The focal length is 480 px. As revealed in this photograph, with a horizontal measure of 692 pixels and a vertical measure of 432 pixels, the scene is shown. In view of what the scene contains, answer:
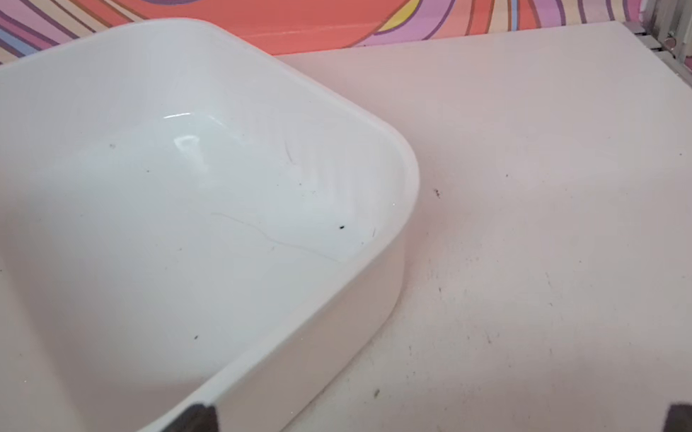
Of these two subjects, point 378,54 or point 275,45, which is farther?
point 275,45

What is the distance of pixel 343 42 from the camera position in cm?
43.4

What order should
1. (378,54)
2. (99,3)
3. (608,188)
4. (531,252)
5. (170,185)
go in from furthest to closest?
1. (99,3)
2. (378,54)
3. (170,185)
4. (608,188)
5. (531,252)

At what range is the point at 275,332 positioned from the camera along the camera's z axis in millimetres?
154

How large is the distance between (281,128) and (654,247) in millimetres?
210

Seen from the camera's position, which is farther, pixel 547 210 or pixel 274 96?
pixel 274 96

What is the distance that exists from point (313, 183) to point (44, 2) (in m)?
0.302

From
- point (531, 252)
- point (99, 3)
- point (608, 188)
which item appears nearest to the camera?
point (531, 252)

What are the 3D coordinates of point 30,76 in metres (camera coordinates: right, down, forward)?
(-0.170, -0.075, 0.293)

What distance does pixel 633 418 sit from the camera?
17.4 centimetres

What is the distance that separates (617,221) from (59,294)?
0.276 metres

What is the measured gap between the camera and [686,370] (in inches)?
7.10

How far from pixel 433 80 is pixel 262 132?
0.135 meters

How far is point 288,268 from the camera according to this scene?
0.249 m

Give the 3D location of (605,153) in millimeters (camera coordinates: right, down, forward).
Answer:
(162, -36, 272)

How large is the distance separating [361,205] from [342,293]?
0.315 feet

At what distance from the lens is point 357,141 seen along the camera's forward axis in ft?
0.748

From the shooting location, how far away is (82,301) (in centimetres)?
24.8

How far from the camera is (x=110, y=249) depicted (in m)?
0.271

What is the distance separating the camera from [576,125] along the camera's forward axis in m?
0.294

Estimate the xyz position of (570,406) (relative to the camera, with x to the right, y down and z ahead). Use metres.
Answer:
(0.088, 0.070, 0.182)
